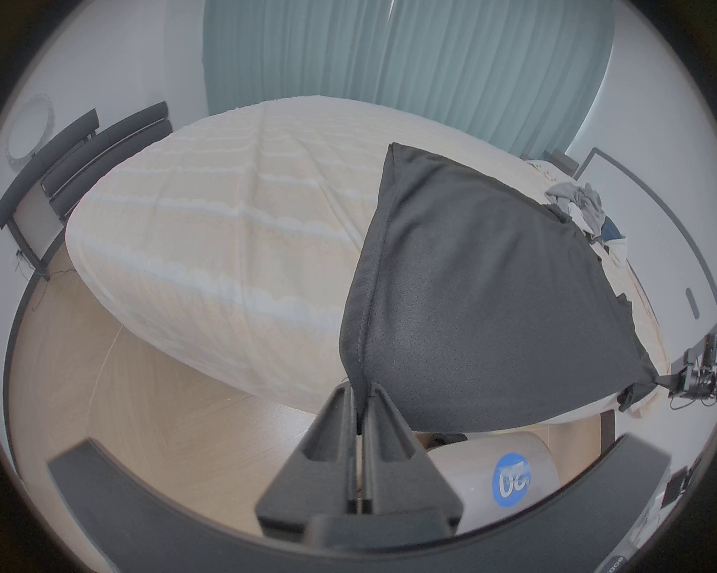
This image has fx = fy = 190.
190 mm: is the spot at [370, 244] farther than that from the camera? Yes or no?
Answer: no
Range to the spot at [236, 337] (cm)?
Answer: approximately 12.1 cm
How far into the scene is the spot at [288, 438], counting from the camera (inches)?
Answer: approximately 14.8 in
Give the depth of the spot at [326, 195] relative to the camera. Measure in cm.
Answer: approximately 18.8 cm
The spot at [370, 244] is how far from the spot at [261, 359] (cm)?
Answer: approximately 11.8 cm
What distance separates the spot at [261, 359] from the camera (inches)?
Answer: approximately 4.9 in
